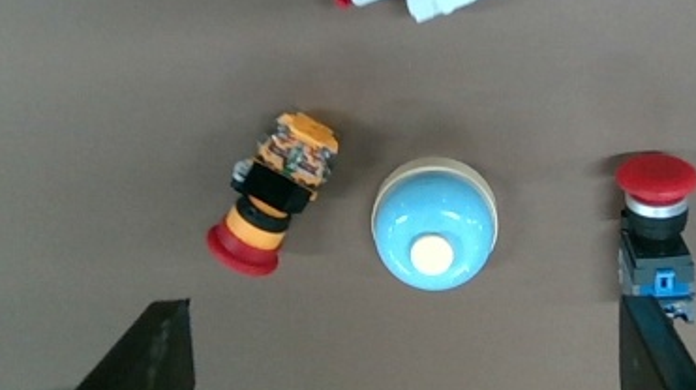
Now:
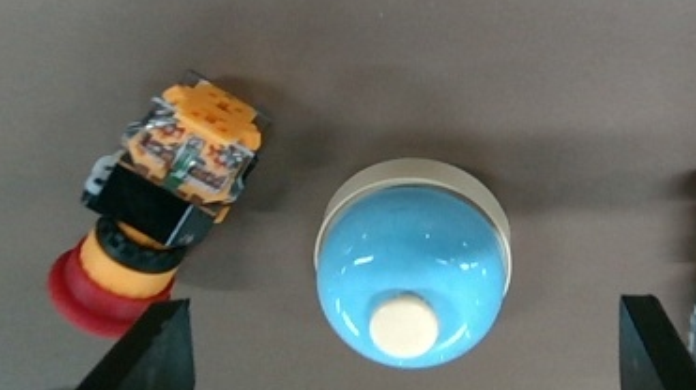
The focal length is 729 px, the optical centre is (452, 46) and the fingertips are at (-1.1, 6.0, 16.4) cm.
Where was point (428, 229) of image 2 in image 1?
[444, 197]
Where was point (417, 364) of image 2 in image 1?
[441, 284]
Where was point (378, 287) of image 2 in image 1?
[413, 234]
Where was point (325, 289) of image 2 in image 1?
[379, 240]
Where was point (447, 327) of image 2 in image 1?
[459, 256]
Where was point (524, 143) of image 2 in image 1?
[500, 143]
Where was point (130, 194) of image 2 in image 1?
[262, 180]
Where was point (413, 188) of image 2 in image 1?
[433, 173]
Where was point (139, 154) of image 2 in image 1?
[267, 155]
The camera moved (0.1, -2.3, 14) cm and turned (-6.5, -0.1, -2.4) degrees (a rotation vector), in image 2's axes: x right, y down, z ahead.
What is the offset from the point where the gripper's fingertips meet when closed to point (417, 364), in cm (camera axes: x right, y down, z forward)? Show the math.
Same point in image 1: (441, 284)
Lens distortion: small
Corrected for the turn = (441, 284) rotated by (6.5, 0.1, 2.4) degrees = (435, 195)
Shift in y = 195 - 364 = -169 px
Pixels from centre = 195 - 46 = 149 px
Depth = (focal length × move down - pixels from centre × move ahead) / shift = (729 × (-2.3) - 149 × 14) / (-169) = (-1676.7 - 2086) / (-169) = -3762.7 / (-169) = 22.3 cm
Right of the camera = (x - centre x) × depth / focal length = (417 - 452) × 22.3 / 729 = -1.1 cm
Down from the camera = (y - centre y) × depth / focal length = (364 - 46) × 22.3 / 729 = 9.7 cm
From the fingertips = (right, down, depth) - fingertips = (-1.1, 9.7, 22.3) - (-1.1, 6.0, 16.4) = (0.0, 3.7, 5.9) cm
Is that point where the fingertips would close? no
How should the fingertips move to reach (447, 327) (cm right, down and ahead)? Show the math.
Same point in image 1: (459, 256)
Lens distortion: small
Corrected for the turn = (459, 256) rotated by (6.5, 0.1, 2.4) degrees = (453, 169)
Shift in y = 169 - 327 = -158 px
Pixels from centre = 169 - 46 = 123 px
Depth = (focal length × move down - pixels from centre × move ahead) / shift = (729 × (-2.3) - 123 × 14) / (-158) = (-1676.7 - 1722) / (-158) = -3398.7 / (-158) = 21.5 cm
Right of the camera = (x - centre x) × depth / focal length = (447 - 452) × 21.5 / 729 = -0.1 cm
Down from the camera = (y - centre y) × depth / focal length = (327 - 46) × 21.5 / 729 = 8.3 cm
From the fingertips = (right, down, depth) - fingertips = (-0.1, 8.3, 21.5) - (-1.1, 6.0, 16.4) = (1.0, 2.3, 5.1) cm
Is that point where the fingertips would close? no
